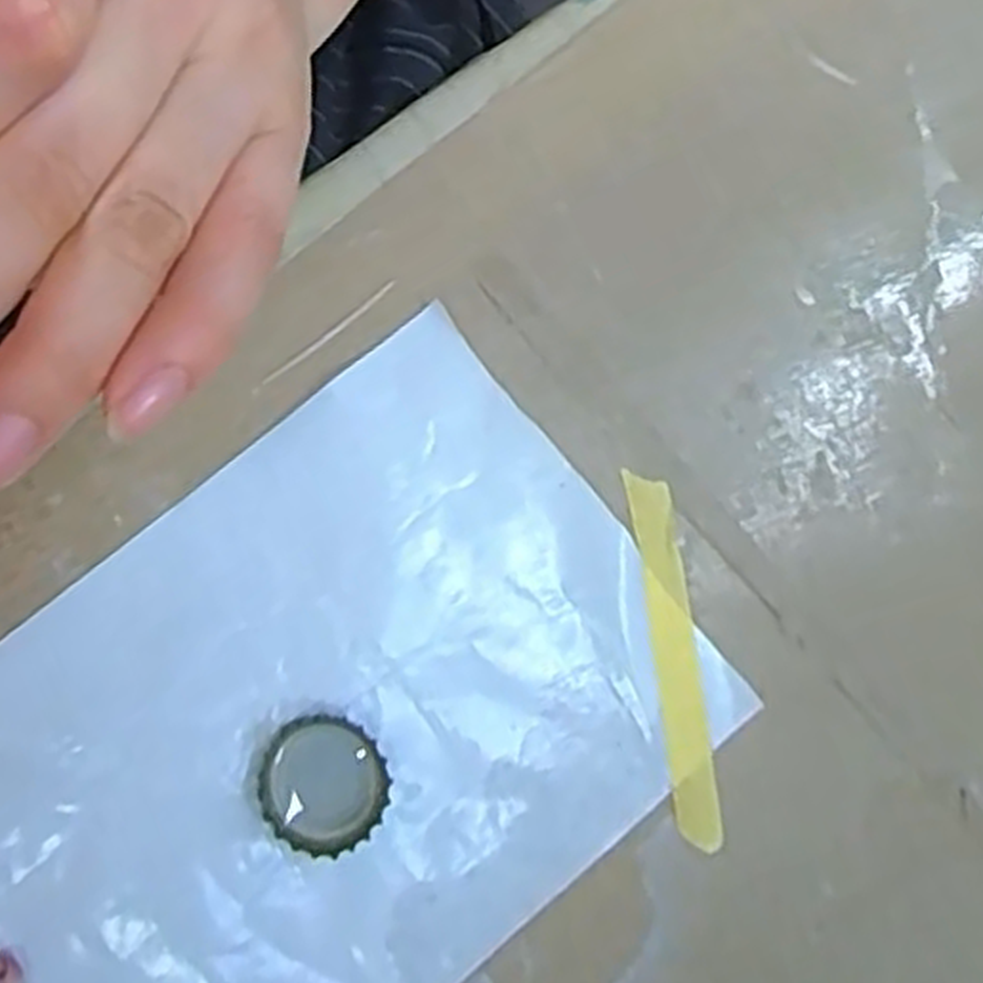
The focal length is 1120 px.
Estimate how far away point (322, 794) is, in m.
0.243
